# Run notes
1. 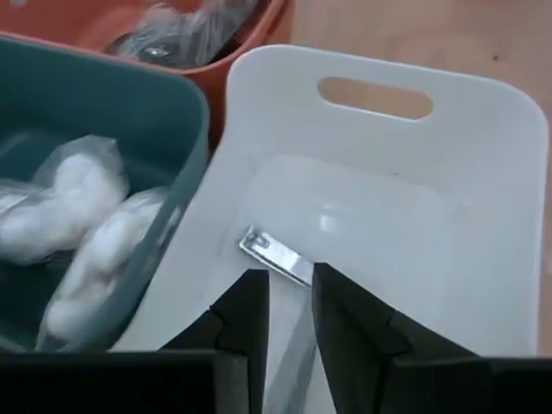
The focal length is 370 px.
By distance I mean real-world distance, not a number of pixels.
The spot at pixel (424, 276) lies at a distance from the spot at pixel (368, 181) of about 6.5 cm.
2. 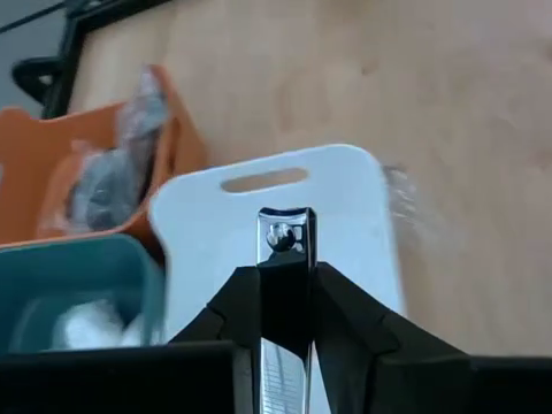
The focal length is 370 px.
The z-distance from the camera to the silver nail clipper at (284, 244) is 9.5 cm.
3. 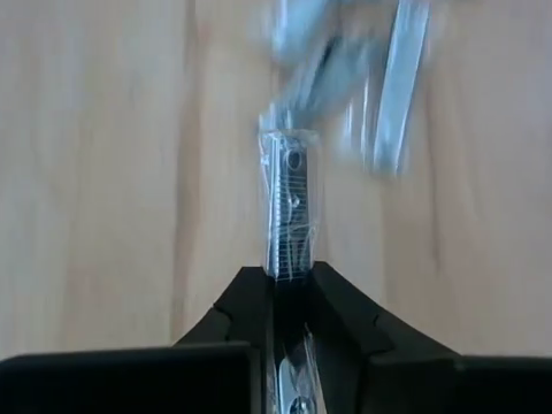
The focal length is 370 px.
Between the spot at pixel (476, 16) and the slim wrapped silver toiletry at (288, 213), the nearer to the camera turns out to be the slim wrapped silver toiletry at (288, 213).
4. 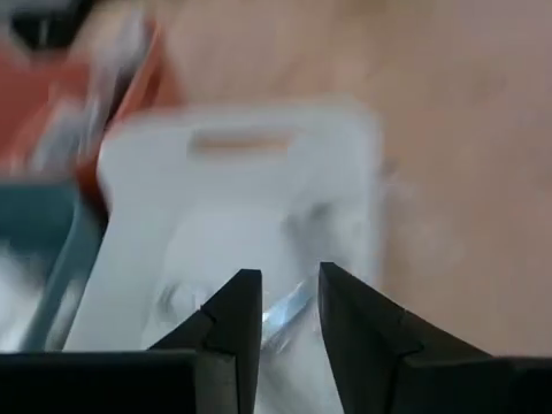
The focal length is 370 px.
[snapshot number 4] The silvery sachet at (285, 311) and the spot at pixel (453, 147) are 14.4 cm apart.
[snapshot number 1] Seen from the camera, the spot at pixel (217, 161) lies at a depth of 18.7 cm.
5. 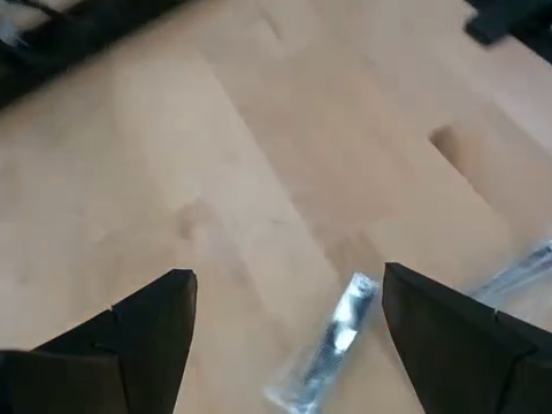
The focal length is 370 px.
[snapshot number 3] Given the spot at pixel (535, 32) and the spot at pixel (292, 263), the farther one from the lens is the spot at pixel (535, 32).
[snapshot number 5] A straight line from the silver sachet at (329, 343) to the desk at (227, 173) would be 13.1 cm long.
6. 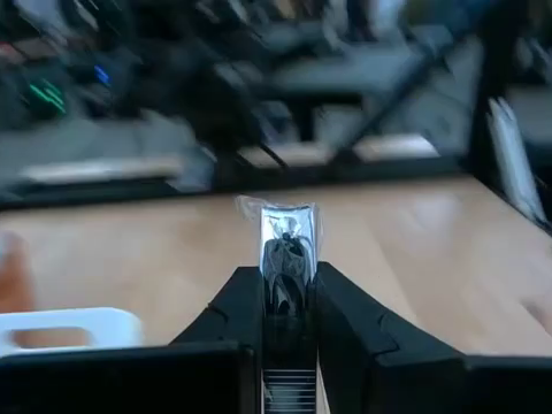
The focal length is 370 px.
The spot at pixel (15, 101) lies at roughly 381.4 cm from the camera.
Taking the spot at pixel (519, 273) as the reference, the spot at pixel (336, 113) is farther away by 57.1 cm.
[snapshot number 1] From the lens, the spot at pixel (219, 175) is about 19.1 cm away.
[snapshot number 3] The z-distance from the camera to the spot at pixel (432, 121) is 18.2 cm.
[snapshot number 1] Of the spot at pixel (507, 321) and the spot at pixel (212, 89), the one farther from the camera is the spot at pixel (212, 89).
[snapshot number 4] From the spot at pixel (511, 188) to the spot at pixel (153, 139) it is 20.0 cm.
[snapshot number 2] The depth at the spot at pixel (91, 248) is 24.3 cm.
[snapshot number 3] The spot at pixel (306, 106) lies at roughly 17.8 cm from the camera.
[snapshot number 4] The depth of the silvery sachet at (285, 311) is 20.5 cm.
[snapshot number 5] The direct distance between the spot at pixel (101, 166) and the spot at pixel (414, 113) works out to 23.6 cm.
